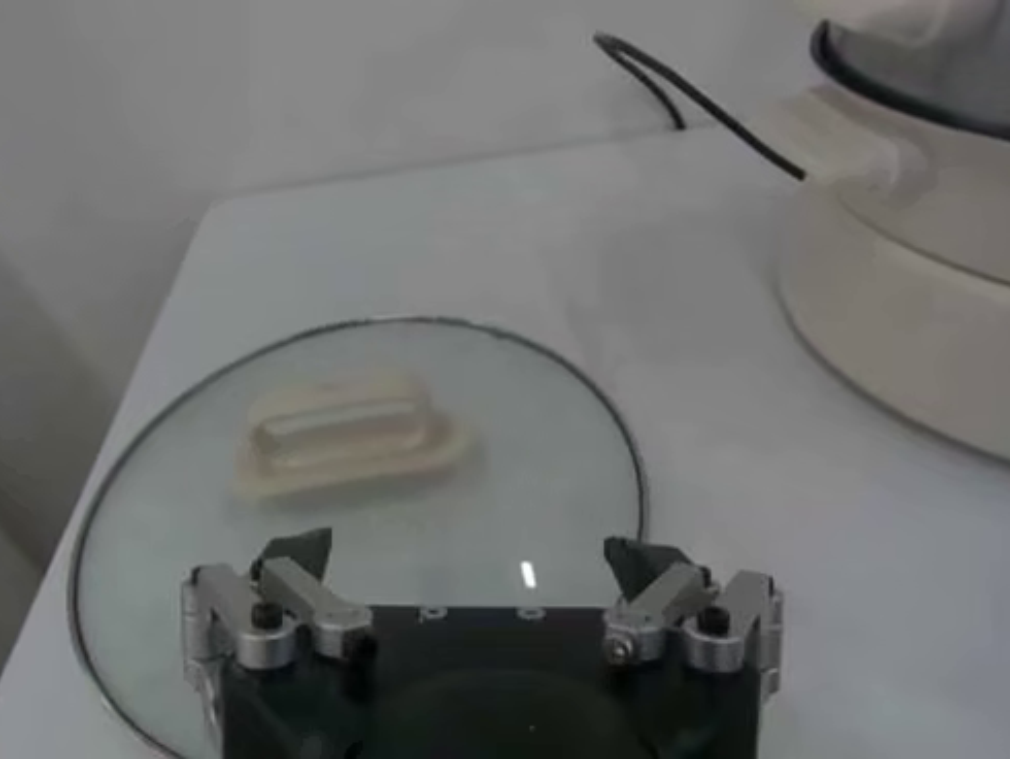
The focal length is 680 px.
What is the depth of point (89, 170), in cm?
58.1
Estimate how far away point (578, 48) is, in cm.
56.6
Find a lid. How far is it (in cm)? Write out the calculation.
Location: (415, 434)
Edge pixels: (71, 611), (612, 410)
Size in pixels = sqrt((612 - 71)^2 + (611 - 410)^2) = 577 px
Actual size ≈ 26.7 cm
Distance = focal length * actual size / size in pixels = 680 * 26.7 / 577 = 31.5 cm
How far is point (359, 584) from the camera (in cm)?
29.0
